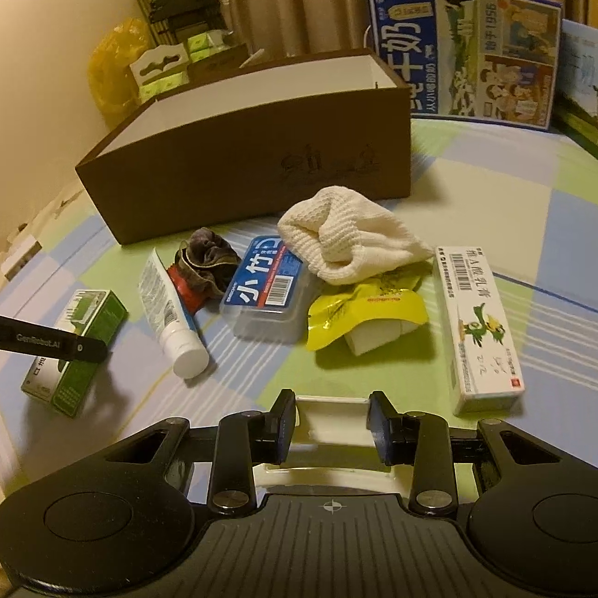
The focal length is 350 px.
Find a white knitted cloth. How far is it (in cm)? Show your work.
Position in the image: (349, 238)
Opposite edges: (320, 277), (382, 207)
Apparent size = √((382 − 320)² + (277 − 207)²) = 94 px
Real size ≈ 6.5 cm
Depth = focal length × real size ÷ apparent size = 350 × 6.5 ÷ 94 = 24.2 cm
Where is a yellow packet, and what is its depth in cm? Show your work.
Position in the image: (388, 295)
Opposite edges: (308, 320), (417, 294)
Apparent size = √((417 − 308)² + (320 − 294)²) = 112 px
Real size ≈ 7.5 cm
Depth = focal length × real size ÷ apparent size = 350 × 7.5 ÷ 112 = 23.4 cm
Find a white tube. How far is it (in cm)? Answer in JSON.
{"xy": [169, 320], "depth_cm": 23.2}
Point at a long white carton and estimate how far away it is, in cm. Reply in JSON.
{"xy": [480, 352], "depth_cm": 18.9}
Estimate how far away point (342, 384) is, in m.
0.217
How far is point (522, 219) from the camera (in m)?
0.296
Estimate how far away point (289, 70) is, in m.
0.408
